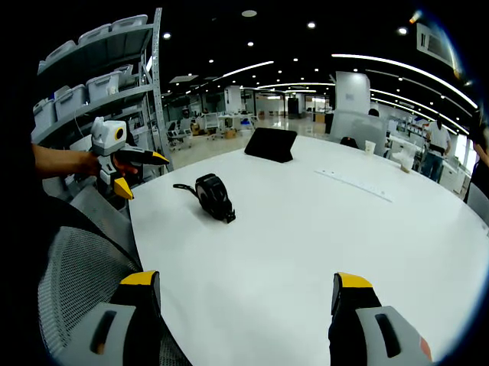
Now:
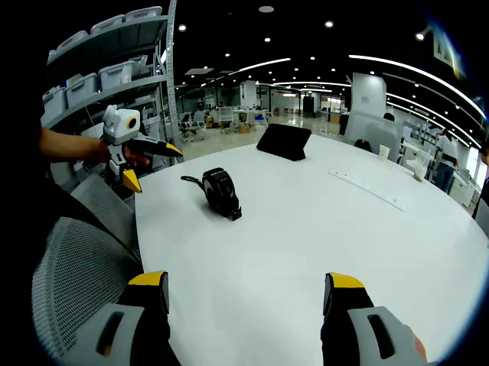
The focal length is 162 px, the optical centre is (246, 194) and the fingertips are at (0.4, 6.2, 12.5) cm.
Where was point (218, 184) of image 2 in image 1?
[211, 189]
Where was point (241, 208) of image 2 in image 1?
[234, 210]
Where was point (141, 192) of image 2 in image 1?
[133, 198]
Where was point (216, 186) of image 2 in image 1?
[210, 191]
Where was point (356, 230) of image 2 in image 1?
[347, 224]
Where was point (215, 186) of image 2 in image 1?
[208, 191]
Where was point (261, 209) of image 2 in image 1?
[254, 212]
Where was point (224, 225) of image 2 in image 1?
[219, 228]
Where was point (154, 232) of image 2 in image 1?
[152, 240]
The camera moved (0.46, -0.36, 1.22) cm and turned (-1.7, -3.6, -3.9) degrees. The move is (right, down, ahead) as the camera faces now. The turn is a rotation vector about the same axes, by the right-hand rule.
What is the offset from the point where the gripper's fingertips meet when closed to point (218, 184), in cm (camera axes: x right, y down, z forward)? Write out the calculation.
In image 1: (211, 189)
Lens distortion: small
Without the rotation = (211, 189) rotated by (1.7, 3.6, 3.9) degrees = (222, 182)
Shift in x = 222 − 218 = 4 px, too small to triangulate
Estimated depth ≈ 30.7 cm
Right of the camera = (x − centre x) × depth / focal length = (218 − 246) × 30.7 / 162 = -5.3 cm
Down from the camera = (y − centre y) × depth / focal length = (184 − 194) × 30.7 / 162 = -1.9 cm
From the fingertips = (right, down, depth) − fingertips = (-5.3, -1.9, 30.7) − (0.4, 6.2, 12.5) = (-5.7, -8.1, 18.2) cm
Between the fingers? no
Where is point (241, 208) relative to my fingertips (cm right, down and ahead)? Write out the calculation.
In image 1: (234, 210)
Lens distortion: small
Without the rotation = (234, 210) rotated by (1.7, 3.6, 3.9) degrees = (243, 205)
Shift in y = 205 − 208 = -3 px, too small to triangulate
Estimated depth ≈ 32.9 cm
Right of the camera ≈ -1.2 cm
Down from the camera ≈ 2.8 cm
From the fingertips = (right, down, depth) − fingertips = (-1.2, 2.8, 32.9) − (0.4, 6.2, 12.5) = (-1.6, -3.4, 20.4) cm
Between the fingers? no
